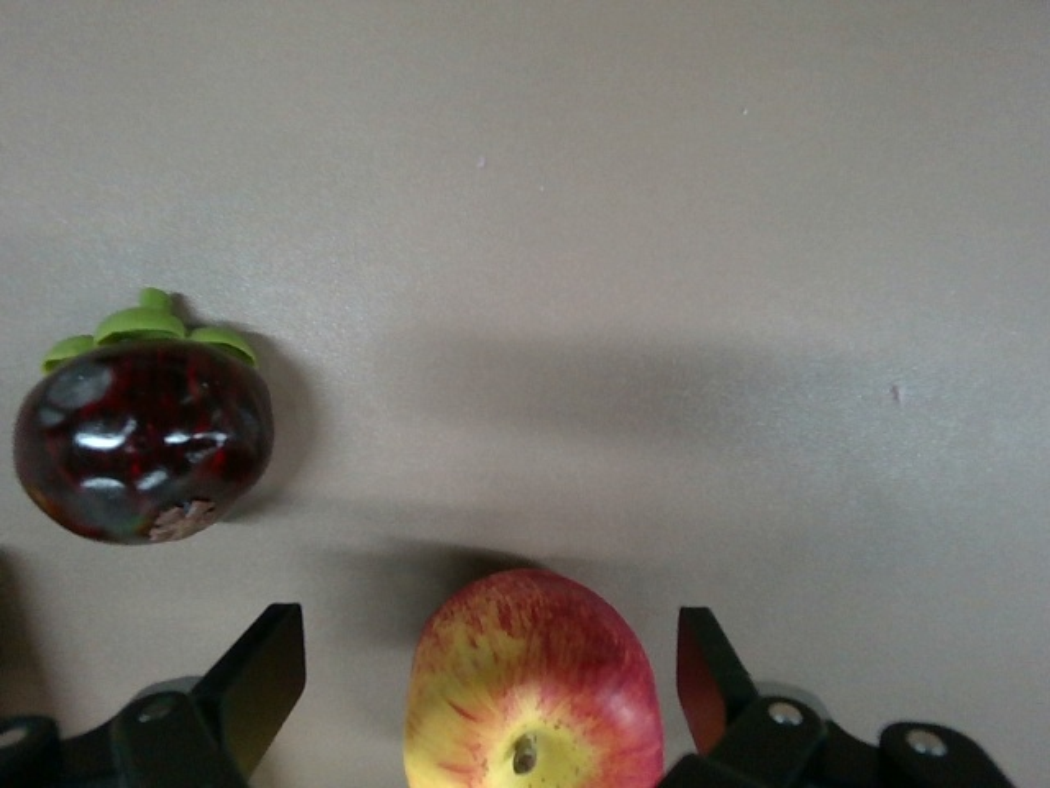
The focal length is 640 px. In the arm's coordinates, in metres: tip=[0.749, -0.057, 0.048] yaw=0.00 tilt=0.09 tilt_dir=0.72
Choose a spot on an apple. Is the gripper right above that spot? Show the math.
Apple: at (534, 682)
Where the gripper would land: (490, 641)
Gap right in the image ~ 0.011 m
Gap up in the image ~ -0.005 m
Image right, in the arm's axes = (cos(yaw), sin(yaw)) = (cos(0.00), sin(0.00)) = (1.000, 0.000)
Image up, in the arm's axes = (-sin(yaw), cos(yaw)) = (0.000, 1.000)
Move = gap right * image right + gap up * image up = 0.011 * (1.000, 0.000) + (-0.005) * (0.000, 1.000) = (0.011, -0.005) m
New position = tip + move = (0.749, -0.057) + (0.011, -0.005) = (0.760, -0.062) m
Length of the move = sqrt(0.011**2 + (-0.005)**2) = 0.012 m
Lined up (within 0.02 m)? 0.012 < 0.02, so yes
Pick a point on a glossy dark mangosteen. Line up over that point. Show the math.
Glossy dark mangosteen: at (143, 435)
Where the gripper would land: (490, 641)
Gap right in the image ~ -0.083 m
Gap up in the image ~ 0.056 m
Image right, in the arm's axes = (cos(yaw), sin(yaw)) = (cos(0.00), sin(0.00)) = (1.000, 0.000)
Image up, in the arm's axes = (-sin(yaw), cos(yaw)) = (0.000, 1.000)
Move = gap right * image right + gap up * image up = -0.083 * (1.000, 0.000) + 0.056 * (0.000, 1.000) = (-0.083, 0.056) m
New position = tip + move = (0.749, -0.057) + (-0.083, 0.056) = (0.666, -0.001) m
Length of the move = sqrt((-0.083)**2 + 0.056**2) = 0.100 m
Already lined up (within 0.02 m)? 0.100 >= 0.02, so no
